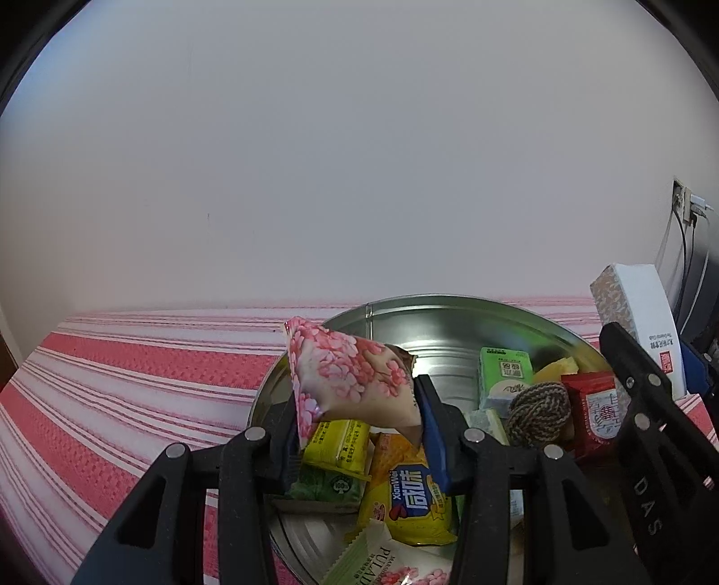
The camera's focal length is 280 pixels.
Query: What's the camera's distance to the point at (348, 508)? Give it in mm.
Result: 155 mm
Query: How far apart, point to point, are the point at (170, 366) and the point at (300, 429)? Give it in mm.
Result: 262 mm
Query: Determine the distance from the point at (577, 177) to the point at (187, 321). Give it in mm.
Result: 570 mm
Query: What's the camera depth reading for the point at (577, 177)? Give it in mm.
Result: 267 mm
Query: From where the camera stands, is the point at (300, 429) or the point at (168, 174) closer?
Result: The point at (300, 429)
